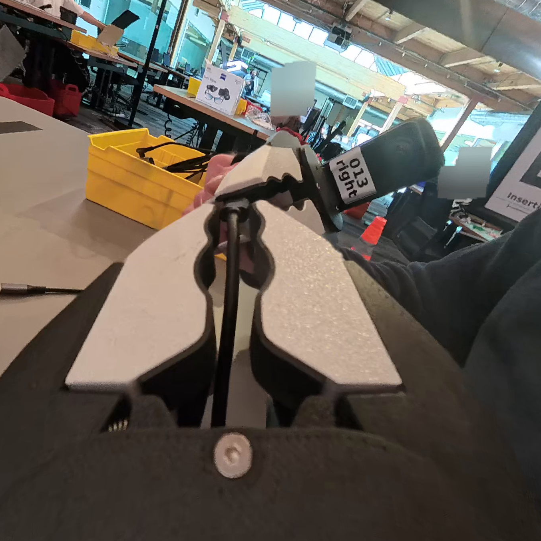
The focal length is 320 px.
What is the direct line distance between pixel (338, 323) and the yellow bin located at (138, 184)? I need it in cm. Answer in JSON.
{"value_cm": 46.1}
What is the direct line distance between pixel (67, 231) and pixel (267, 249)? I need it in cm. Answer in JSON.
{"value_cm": 40.3}
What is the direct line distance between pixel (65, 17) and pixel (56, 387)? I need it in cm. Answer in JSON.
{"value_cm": 337.5}
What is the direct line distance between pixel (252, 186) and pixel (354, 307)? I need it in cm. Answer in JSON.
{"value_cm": 8.9}
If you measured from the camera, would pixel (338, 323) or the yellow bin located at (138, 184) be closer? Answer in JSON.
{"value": "pixel (338, 323)"}
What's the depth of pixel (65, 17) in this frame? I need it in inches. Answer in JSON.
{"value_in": 86.6}
